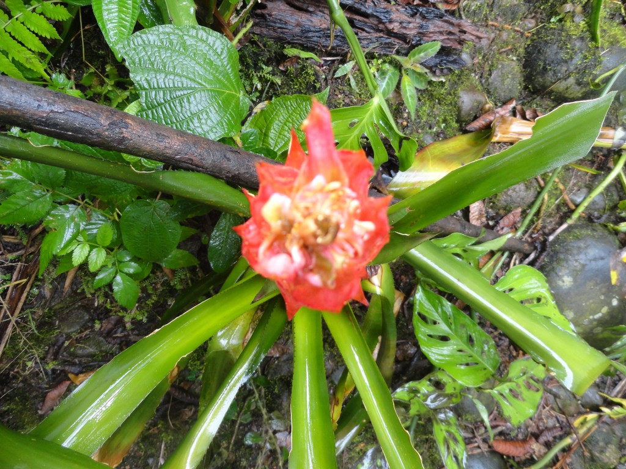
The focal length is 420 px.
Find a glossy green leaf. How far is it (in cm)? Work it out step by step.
Pixel: (140, 371)
Edge pixels: (47, 439), (261, 278)
Span in the image = √((261 − 47)² + (439 − 278)²) = 268 px
Physical span ≈ 23.0 cm
Distance = focal length × physical span / span in the image = 420 × 23.0 / 268 = 36.0 cm
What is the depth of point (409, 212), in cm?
39.3
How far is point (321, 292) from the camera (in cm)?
23.7
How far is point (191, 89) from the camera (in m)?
0.434
